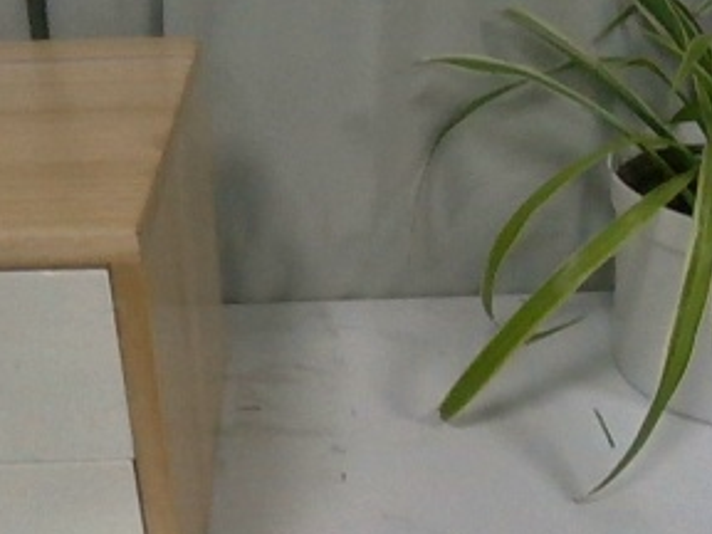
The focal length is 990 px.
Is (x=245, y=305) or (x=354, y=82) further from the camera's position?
(x=245, y=305)

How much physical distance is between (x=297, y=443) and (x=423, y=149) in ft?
0.671

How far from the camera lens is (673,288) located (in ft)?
1.749

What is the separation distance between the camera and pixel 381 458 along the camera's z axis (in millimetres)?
536

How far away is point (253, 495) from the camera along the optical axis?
0.507 metres

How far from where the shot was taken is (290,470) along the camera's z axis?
0.526 meters

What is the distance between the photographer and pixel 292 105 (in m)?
0.608

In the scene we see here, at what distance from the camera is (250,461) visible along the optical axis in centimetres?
53.2

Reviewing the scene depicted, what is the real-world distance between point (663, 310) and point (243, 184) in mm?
264

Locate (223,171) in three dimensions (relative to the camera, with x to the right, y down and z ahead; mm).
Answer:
(-84, -59, 625)

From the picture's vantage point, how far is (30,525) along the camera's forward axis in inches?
14.07

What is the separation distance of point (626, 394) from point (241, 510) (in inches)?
9.58

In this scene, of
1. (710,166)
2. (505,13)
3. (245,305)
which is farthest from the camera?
(245,305)

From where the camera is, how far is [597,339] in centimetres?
64.3

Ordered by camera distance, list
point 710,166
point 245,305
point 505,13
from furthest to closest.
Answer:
point 245,305 → point 505,13 → point 710,166

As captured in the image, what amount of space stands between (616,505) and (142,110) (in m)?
0.304

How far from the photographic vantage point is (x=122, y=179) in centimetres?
34.9

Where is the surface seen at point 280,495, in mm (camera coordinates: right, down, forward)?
(-40, 120, 508)

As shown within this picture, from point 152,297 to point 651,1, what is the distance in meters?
0.387

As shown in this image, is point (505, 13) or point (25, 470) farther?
point (505, 13)

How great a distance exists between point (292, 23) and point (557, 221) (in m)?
0.206

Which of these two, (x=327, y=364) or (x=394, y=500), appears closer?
(x=394, y=500)

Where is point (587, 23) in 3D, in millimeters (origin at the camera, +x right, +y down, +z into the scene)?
(134, -141, 600)
